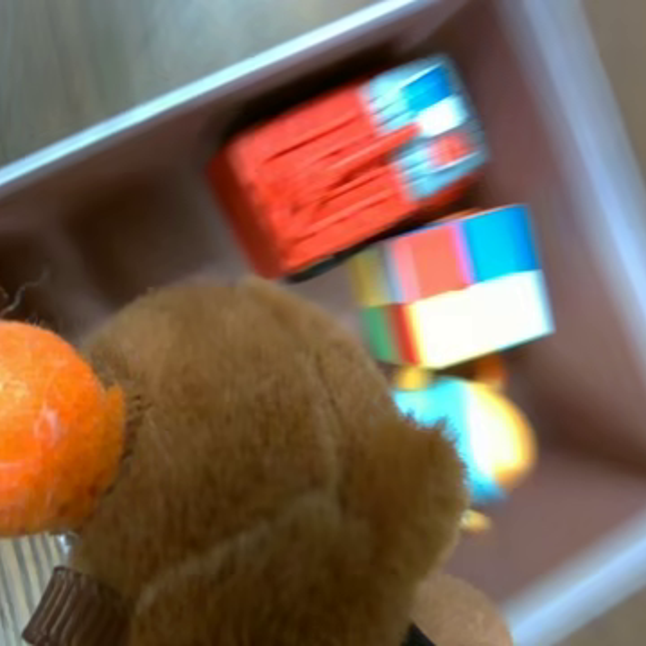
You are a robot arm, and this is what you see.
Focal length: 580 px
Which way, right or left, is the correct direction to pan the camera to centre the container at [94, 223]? Left.
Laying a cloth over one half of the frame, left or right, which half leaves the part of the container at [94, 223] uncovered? Right.
